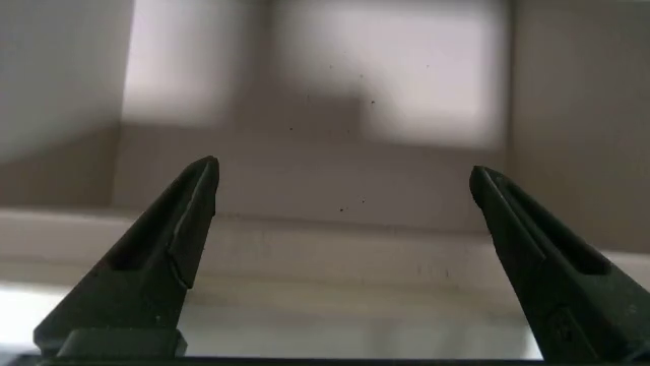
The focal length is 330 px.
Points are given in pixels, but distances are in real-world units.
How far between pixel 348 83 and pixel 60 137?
8.35 inches

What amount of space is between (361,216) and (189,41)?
8.21 inches

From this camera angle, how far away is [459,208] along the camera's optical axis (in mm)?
287

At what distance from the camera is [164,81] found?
0.280 metres

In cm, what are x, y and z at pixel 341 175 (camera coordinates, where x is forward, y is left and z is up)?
(28.6, -1.5, 0.5)

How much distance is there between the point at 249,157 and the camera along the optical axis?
0.924 ft

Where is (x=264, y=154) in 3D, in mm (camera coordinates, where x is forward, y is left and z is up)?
(283, 50, 23)

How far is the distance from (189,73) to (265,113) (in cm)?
7.2

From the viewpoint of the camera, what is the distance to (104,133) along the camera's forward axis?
0.249 m

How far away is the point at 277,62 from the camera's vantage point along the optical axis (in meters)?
0.288

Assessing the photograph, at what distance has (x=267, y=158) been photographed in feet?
0.928

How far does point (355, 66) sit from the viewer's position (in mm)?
291

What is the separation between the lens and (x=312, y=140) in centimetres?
28.6

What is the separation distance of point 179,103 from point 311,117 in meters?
0.112

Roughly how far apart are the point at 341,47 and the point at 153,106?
0.168m

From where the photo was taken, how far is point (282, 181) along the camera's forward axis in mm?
282

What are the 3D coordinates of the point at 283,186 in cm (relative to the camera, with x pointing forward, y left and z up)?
(28.2, 3.4, -0.4)

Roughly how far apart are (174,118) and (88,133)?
0.210 feet
